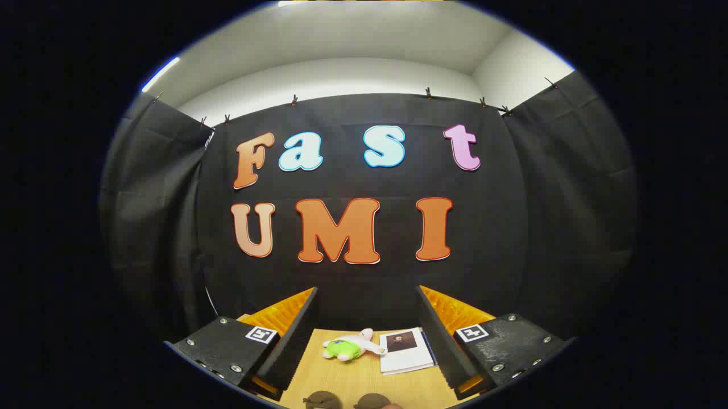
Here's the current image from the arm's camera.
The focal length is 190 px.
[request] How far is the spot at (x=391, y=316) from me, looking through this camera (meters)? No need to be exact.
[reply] About 0.72 meters.
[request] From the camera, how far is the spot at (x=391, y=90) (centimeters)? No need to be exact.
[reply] About 97 centimeters.
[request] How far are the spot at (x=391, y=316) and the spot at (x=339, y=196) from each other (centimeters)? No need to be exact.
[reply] About 66 centimeters.
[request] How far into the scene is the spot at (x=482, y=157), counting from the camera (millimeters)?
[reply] About 788 millimeters.
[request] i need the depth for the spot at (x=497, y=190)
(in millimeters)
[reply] About 767 millimeters.
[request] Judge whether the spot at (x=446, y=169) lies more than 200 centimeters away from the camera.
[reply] No.
